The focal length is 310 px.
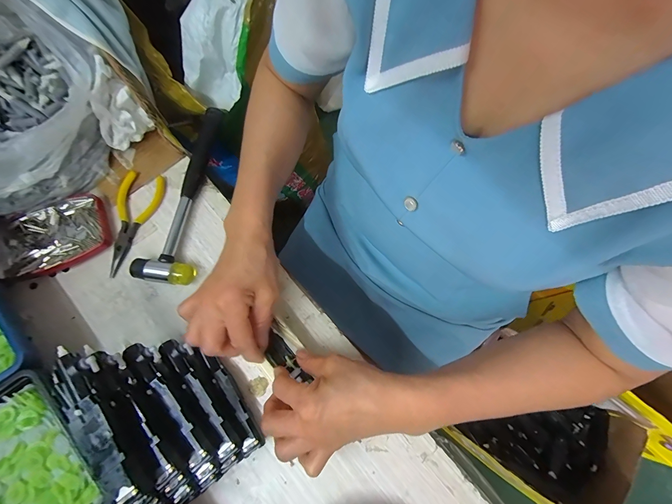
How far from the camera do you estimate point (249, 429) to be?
0.292m

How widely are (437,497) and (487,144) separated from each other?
12.39 inches

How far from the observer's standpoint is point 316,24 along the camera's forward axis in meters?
0.235

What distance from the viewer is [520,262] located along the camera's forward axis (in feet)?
0.691

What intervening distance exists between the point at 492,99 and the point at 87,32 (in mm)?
412

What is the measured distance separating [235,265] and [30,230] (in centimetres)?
29.1

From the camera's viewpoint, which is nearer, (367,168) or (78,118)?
(367,168)

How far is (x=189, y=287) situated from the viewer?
0.345 m

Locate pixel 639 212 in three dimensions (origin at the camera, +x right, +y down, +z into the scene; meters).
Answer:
(0.147, -0.019, 0.149)

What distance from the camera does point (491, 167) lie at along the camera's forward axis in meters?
0.203

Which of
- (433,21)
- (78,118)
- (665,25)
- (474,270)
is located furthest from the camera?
(78,118)

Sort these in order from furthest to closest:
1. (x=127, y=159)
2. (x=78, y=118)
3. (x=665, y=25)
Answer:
(x=127, y=159) → (x=78, y=118) → (x=665, y=25)

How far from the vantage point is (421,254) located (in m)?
0.358

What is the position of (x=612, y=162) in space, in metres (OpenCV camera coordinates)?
(0.130, -0.042, 0.144)

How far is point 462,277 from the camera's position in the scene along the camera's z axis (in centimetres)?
33.8

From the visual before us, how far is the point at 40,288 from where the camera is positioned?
0.351m

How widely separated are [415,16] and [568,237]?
0.509 ft

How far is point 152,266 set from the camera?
0.334 meters

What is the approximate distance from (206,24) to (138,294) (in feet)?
1.128

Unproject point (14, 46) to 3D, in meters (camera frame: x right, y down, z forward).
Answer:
(-0.375, -0.241, 0.360)

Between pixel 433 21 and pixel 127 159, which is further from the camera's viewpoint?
pixel 127 159

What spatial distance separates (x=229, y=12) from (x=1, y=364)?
0.450m

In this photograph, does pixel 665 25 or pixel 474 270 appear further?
pixel 474 270
